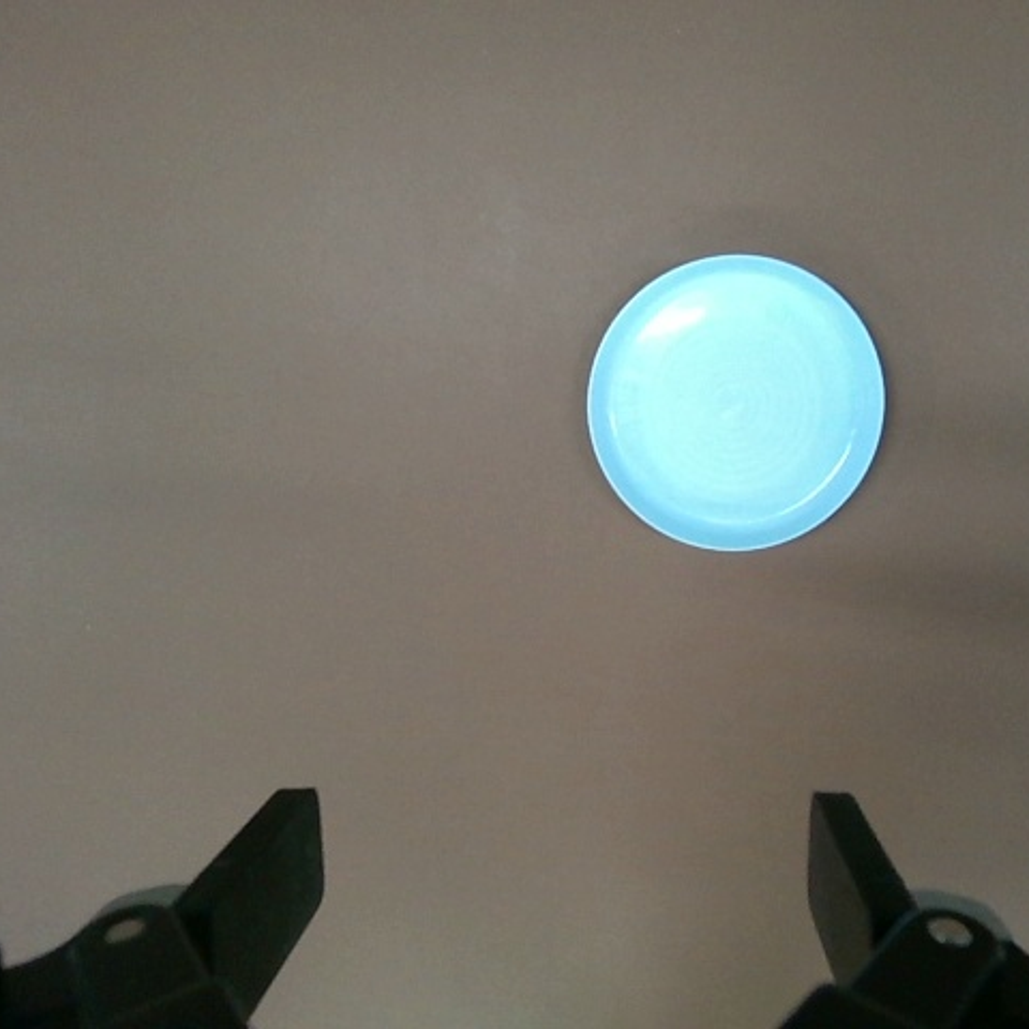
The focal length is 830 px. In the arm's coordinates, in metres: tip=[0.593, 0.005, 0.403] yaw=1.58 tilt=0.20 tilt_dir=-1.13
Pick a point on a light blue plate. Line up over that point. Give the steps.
Light blue plate: pixel (736, 374)
Going straight down, the gripper lands at: (711, 515)
Error right in the picture ≈ 0.016 m
Error up in the picture ≈ 0.092 m
Picture right, in the arm's axes = (cos(yaw), sin(yaw)) = (cos(1.58), sin(1.58)) = (-0.009, 1.000)
Picture up, in the arm's axes = (-sin(yaw), cos(yaw)) = (-1.000, -0.009)
Move = error right × picture right + error up × picture up = 0.016 × (-0.009, 1.000) + 0.092 × (-1.000, -0.009) = (-0.092, 0.015) m
New position = tip + move = (0.593, 0.005) + (-0.092, 0.015) = (0.501, 0.020) m
Length of the move = √((-0.092)² + 0.015²) = 0.093 m
Lined up already (within 0.02 m)? 0.093 ≥ 0.02, so no
